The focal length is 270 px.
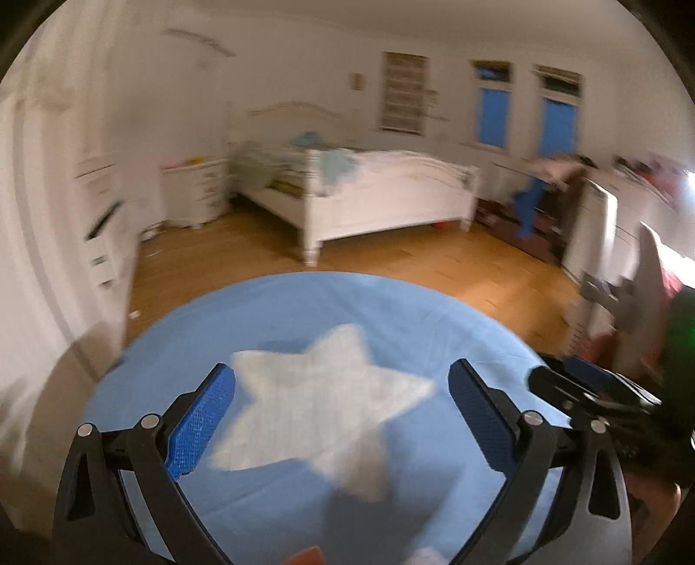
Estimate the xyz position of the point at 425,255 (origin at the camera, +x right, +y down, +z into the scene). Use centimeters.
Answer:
(63.2, -26.7, 194.4)

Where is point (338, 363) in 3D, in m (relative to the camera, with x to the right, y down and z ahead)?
(-0.003, 0.080, 0.288)

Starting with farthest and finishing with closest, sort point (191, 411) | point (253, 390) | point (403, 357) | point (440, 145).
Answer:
point (440, 145)
point (403, 357)
point (253, 390)
point (191, 411)

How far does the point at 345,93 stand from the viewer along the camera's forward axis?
313.4 cm

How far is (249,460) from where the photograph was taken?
183 mm

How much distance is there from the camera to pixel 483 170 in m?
3.029

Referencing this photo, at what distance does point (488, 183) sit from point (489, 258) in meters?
1.691

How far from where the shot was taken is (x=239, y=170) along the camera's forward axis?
250.6cm

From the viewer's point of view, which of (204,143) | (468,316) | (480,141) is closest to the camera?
(468,316)

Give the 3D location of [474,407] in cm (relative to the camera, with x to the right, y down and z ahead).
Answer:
(4.9, 4.3, 8.3)

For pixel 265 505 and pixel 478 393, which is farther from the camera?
pixel 265 505

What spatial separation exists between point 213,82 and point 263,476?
3467mm

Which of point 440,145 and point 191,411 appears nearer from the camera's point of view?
point 191,411

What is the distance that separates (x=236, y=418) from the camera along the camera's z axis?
216mm

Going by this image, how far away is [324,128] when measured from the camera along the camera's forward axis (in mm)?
3265

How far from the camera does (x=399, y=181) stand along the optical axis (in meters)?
1.756

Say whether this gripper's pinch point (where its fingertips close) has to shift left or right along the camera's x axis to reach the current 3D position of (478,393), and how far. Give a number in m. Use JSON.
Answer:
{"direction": "right", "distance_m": 0.049}

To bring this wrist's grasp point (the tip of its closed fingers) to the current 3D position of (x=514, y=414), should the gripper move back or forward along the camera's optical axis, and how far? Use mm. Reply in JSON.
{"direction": "back", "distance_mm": 64}

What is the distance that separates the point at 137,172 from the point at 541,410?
282.0 centimetres

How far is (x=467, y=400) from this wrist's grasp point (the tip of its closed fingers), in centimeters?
6.4

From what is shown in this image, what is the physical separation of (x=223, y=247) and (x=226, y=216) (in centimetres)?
78.1

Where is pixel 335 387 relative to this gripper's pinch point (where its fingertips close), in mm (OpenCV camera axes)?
(-6, 63, 129)

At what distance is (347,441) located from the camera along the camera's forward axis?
0.208 metres

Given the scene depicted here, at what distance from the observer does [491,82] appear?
96.58 inches

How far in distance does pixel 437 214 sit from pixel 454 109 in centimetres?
231.5

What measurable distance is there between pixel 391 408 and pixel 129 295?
1.659 meters

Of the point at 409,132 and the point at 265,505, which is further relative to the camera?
the point at 409,132
